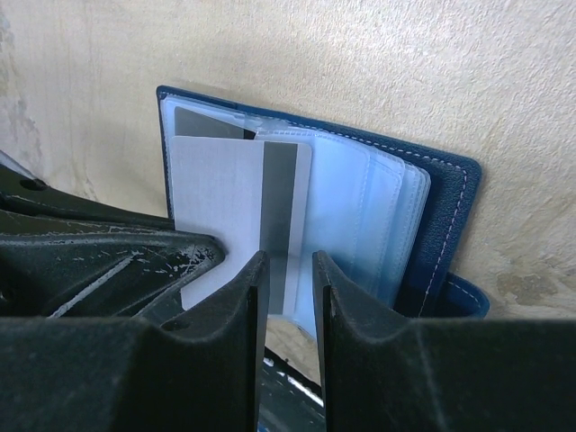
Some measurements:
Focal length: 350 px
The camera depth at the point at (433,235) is 5 inches.
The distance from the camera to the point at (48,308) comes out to 6 inches.
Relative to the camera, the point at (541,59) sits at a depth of 4 inches.
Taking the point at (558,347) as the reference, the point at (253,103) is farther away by 5 inches.
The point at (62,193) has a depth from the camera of 6 inches.
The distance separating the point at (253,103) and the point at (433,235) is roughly 4 inches.
